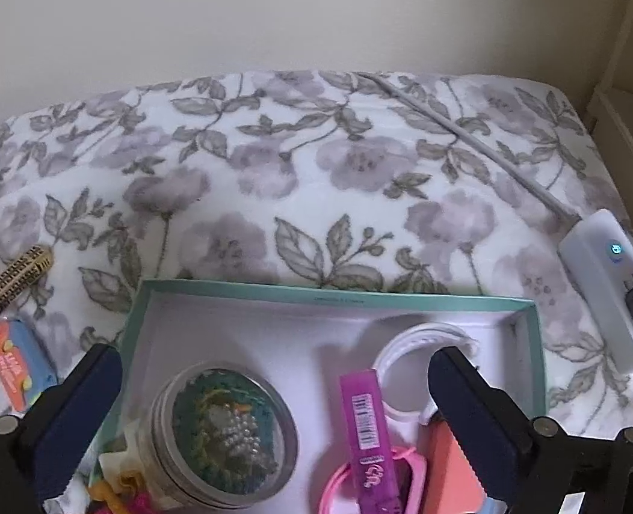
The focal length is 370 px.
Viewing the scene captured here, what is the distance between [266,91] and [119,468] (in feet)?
1.068

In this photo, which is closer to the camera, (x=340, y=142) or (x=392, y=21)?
(x=340, y=142)

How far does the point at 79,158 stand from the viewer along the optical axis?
297 mm

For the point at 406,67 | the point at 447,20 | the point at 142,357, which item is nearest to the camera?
the point at 142,357

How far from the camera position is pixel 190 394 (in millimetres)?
146

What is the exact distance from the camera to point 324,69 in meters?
0.357

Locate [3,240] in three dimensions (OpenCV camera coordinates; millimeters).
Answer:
(-288, -12, 254)

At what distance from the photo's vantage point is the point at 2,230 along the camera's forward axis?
260 mm

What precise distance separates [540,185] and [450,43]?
0.610ft

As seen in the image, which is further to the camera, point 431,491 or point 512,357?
point 512,357

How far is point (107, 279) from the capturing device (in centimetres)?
23.5

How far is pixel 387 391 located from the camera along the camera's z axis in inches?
7.67

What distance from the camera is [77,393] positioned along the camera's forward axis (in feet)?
0.232

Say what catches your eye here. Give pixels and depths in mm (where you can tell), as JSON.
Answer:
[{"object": "pink watch", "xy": [350, 507]}, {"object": "orange case", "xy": [449, 489], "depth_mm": 148}, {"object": "white band", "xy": [416, 344]}, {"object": "white power strip", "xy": [603, 272]}, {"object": "round tin", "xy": [227, 434], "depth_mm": 144}, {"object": "teal-rimmed white tray", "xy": [324, 297], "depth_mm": 202}]

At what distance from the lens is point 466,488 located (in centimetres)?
14.8

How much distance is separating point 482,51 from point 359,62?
0.468 ft

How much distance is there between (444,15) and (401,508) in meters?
0.407

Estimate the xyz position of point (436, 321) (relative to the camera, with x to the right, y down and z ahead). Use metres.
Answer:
(0.072, 0.038, 0.211)
